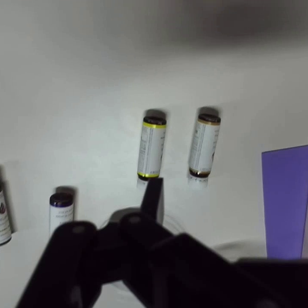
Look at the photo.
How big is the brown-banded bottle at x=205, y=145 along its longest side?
around 8.5 centimetres
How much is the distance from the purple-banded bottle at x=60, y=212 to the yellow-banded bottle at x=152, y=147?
around 12.1 centimetres
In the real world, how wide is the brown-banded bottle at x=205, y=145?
around 2.6 centimetres
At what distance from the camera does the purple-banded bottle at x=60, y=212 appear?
around 33.3 centimetres
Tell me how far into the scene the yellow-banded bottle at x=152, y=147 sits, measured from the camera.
around 31.7 centimetres
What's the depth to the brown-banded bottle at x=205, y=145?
around 32.9 centimetres
